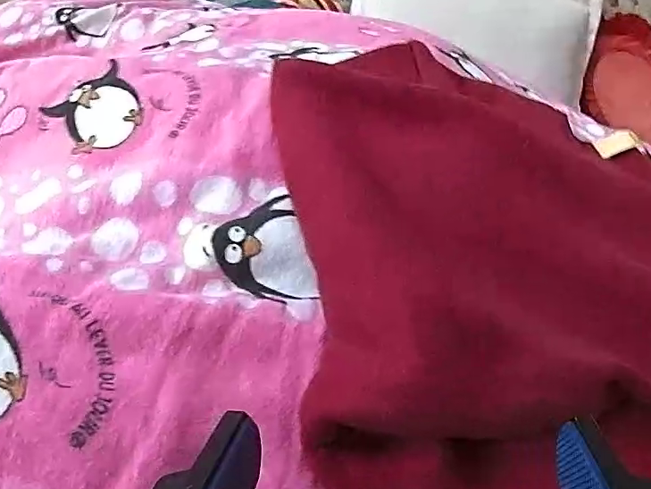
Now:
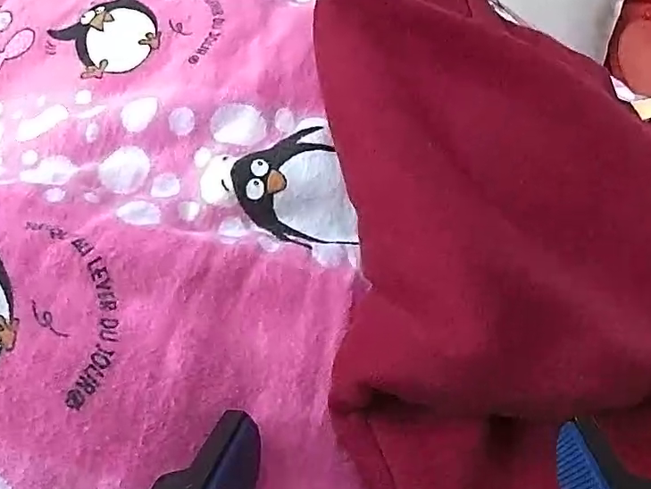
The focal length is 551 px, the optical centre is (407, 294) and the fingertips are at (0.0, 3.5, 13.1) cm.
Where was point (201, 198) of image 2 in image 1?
[185, 264]
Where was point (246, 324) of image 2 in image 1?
[229, 372]
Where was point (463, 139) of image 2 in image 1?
[414, 194]
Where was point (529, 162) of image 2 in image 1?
[480, 209]
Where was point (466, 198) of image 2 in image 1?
[418, 246]
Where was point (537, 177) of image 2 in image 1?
[487, 221]
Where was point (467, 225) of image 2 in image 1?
[420, 270]
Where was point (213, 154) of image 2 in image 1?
[195, 222]
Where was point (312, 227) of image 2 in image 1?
[287, 285]
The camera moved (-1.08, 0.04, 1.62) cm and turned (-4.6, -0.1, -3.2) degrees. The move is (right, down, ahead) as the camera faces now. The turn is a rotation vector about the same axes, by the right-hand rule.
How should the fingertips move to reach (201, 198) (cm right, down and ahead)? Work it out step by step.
Match in image 1: (185, 264)
Lens distortion: too large to triangulate
Depth ≈ 15.9 cm
Right of the camera ≈ -6.3 cm
Down from the camera ≈ -2.9 cm
From the fingertips = (right, down, depth) - fingertips = (-6.3, -2.9, 15.9) - (0.0, 3.5, 13.1) = (-6.3, -6.4, 2.8) cm
Is that point where the fingertips would close? no
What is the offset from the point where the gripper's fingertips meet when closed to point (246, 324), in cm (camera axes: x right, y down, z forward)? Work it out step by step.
Match in image 1: (229, 372)
Lens distortion: too large to triangulate
Depth ≈ 13.6 cm
Right of the camera = (x - centre x) · depth / focal length = (246 - 407) · 13.6 / 551 = -4.0 cm
Down from the camera = (y - centre y) · depth / focal length = (324 - 294) · 13.6 / 551 = 0.7 cm
From the fingertips = (right, down, depth) - fingertips = (-4.0, 0.7, 13.6) - (0.0, 3.5, 13.1) = (-4.0, -2.8, 0.5) cm
Is that point where the fingertips would close? no
